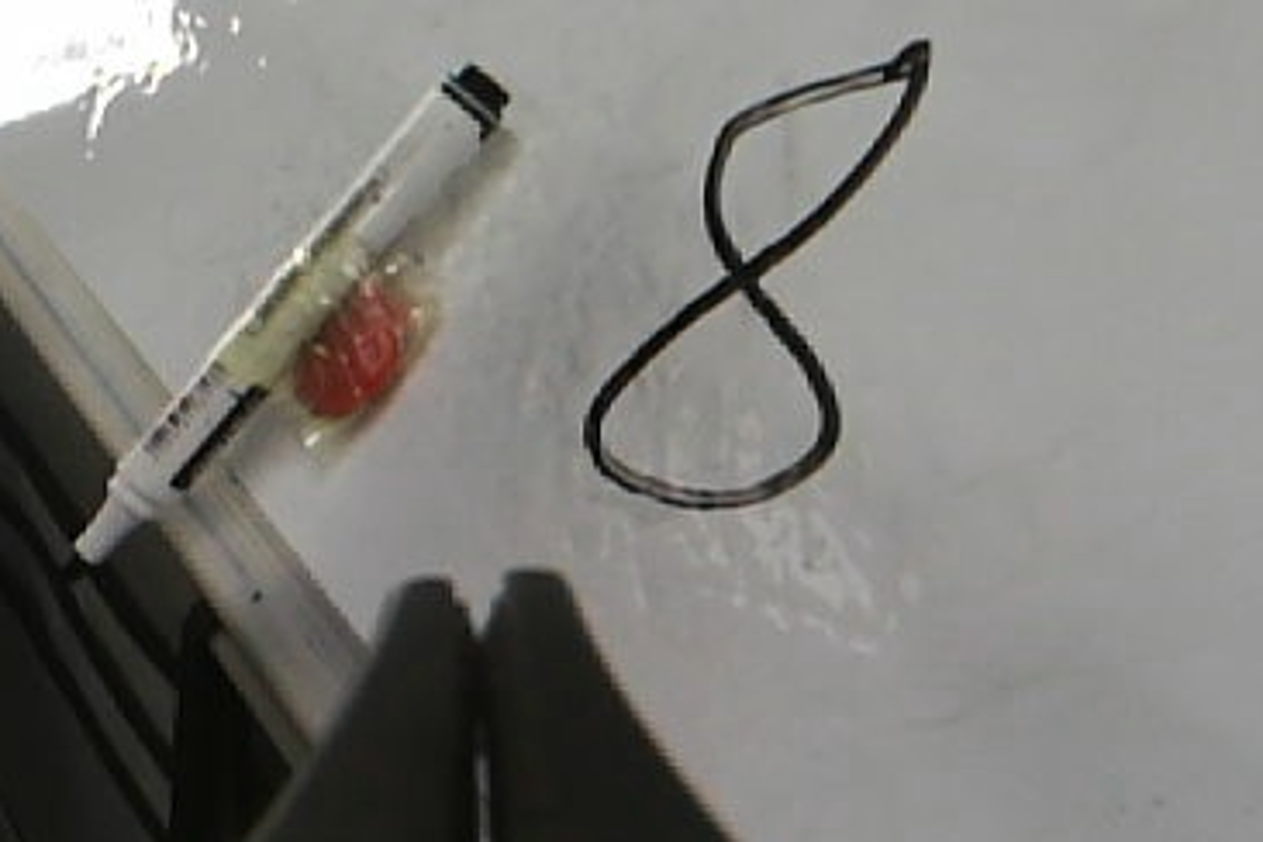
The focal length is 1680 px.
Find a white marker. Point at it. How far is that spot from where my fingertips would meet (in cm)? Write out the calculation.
Where the fingertips would meet: pixel (485, 699), depth ≈ 11.7 cm
White marker: pixel (457, 112), depth ≈ 34.7 cm
Ahead = object depth − fingertip depth = 34.7 − 11.7 = 23.0 cm
Right of the fingertips ≈ -0.5 cm
Down from the fingertips ≈ -5.8 cm
Distance = √(ahead² + right² + down²) = √(23.0² + (-0.5)² + (-5.8)²) = 23.7 cm
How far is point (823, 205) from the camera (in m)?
0.307
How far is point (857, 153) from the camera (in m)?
0.307
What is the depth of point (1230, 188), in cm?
26.2
